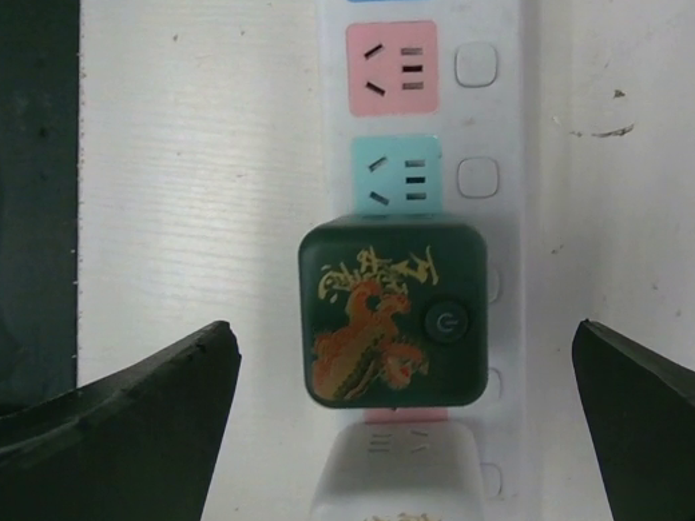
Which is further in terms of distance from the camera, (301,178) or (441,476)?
(301,178)

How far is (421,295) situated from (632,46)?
0.501ft

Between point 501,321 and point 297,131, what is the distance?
0.118 metres

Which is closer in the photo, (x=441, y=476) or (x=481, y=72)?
(x=441, y=476)

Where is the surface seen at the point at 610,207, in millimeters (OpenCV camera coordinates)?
(114, -23, 239)

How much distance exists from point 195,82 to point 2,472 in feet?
0.701

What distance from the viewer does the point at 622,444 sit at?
0.111 meters

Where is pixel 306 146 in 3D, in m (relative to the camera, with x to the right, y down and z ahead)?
(-0.017, -0.049, 0.253)

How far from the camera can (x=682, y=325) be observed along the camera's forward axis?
0.241m

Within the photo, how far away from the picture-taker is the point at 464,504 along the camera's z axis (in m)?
0.176

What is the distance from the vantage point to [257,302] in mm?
265

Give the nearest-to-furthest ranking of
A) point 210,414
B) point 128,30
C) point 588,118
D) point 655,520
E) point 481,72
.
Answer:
point 655,520, point 210,414, point 481,72, point 588,118, point 128,30

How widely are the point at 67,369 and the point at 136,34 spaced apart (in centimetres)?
15.4

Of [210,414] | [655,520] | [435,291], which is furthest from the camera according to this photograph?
[435,291]

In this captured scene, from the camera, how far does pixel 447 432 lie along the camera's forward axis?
217mm

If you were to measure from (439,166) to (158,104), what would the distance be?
12.7 cm

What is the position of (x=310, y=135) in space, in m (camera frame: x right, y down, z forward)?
(-0.015, -0.054, 0.252)

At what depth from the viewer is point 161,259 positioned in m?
0.268

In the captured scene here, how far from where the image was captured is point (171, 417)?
0.373 feet

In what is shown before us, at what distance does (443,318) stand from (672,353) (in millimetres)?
143

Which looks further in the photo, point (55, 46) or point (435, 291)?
point (55, 46)

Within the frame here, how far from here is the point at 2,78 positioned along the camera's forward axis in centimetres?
26.7

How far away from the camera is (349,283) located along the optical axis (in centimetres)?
17.0
